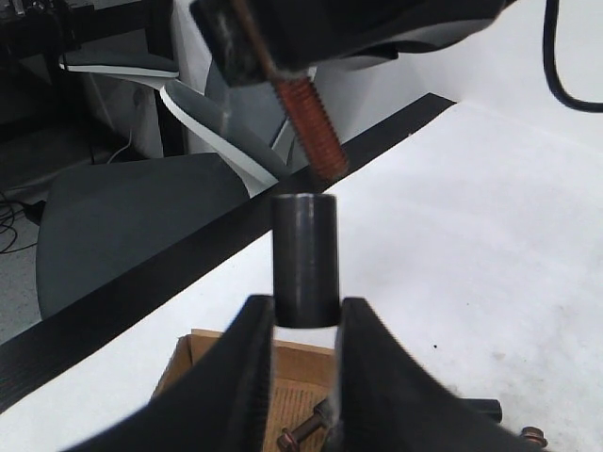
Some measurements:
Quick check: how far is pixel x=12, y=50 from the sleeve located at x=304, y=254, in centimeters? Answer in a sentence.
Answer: The segment joining pixel x=12, y=50 and the sleeve located at x=304, y=254 has a length of 107.1 cm.
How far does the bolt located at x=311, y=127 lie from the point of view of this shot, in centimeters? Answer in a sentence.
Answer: The z-distance from the camera to the bolt located at x=311, y=127 is 10.7 cm.
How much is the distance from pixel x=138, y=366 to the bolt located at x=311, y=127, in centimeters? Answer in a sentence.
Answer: The estimated distance from the bolt located at x=311, y=127 to pixel x=138, y=366 is 34.7 cm.
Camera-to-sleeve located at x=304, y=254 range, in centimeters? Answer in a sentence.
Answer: The estimated depth of the sleeve located at x=304, y=254 from the camera is 11.5 cm.
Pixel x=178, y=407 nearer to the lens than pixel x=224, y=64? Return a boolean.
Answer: true
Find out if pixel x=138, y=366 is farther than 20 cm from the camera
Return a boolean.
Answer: true
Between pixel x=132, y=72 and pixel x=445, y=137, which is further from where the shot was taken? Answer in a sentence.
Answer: Seen from the camera, of pixel x=445, y=137 and pixel x=132, y=72 the further one is pixel x=132, y=72.
